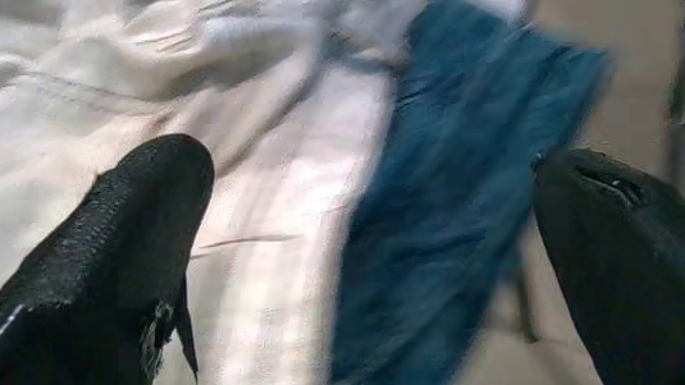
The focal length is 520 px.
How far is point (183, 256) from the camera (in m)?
0.086
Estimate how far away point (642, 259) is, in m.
0.068
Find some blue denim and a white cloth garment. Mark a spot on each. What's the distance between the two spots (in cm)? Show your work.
Blue denim: pixel (492, 92), depth ~ 19.0 cm
White cloth garment: pixel (192, 5), depth ~ 21.0 cm
Gap in the image plane ~ 12.0 cm
Depth gap = 21.0 - 19.0 = 2.0 cm
Straight-line distance = sqrt(gap in the image plane**2 + depth gap**2) = sqrt(12.0**2 + 2.0**2) = 12.2 cm
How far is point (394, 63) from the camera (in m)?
0.211
